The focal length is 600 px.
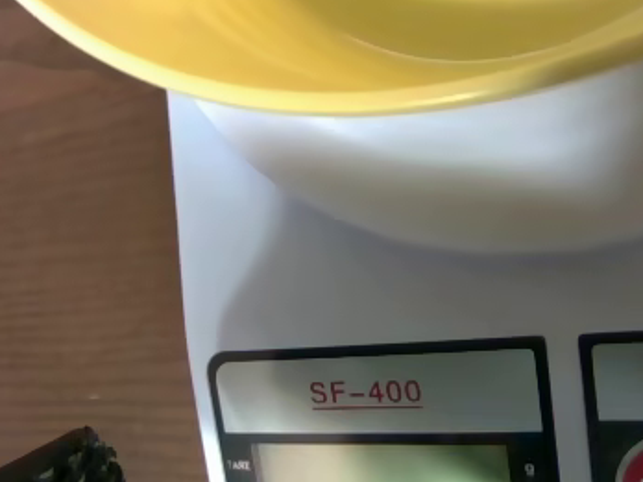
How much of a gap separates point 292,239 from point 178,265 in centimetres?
5.0

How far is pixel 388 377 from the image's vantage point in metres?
0.110

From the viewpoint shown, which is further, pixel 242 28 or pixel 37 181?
pixel 37 181

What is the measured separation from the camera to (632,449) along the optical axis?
0.093 metres

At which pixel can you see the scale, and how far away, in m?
[394, 294], 0.108 m

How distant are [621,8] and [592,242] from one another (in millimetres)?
35

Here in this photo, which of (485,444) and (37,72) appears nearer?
(485,444)

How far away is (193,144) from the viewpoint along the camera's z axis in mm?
128

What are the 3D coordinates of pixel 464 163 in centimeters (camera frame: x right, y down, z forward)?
(2.3, -1.2, 9.3)

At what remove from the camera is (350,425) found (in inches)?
4.50

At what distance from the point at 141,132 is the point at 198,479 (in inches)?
3.52

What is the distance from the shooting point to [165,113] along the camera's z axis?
15.9 cm

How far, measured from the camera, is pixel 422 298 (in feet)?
0.348

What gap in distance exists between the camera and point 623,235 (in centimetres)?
8.8

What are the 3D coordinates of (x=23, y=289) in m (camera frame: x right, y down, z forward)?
(-0.083, 0.014, 0.179)

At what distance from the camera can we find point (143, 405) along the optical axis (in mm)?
160

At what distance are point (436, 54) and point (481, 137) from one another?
0.015 metres

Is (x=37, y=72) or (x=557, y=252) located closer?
(x=557, y=252)
